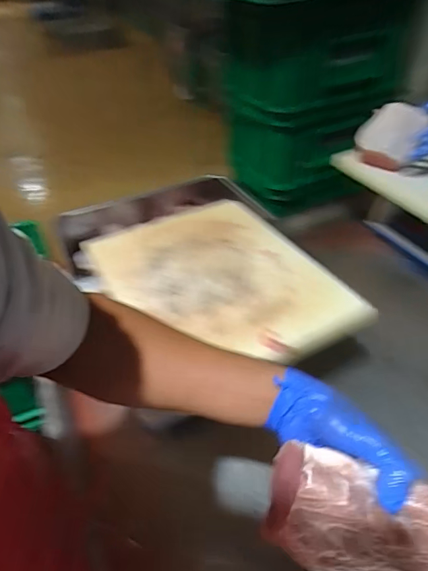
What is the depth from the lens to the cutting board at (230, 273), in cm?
63.2
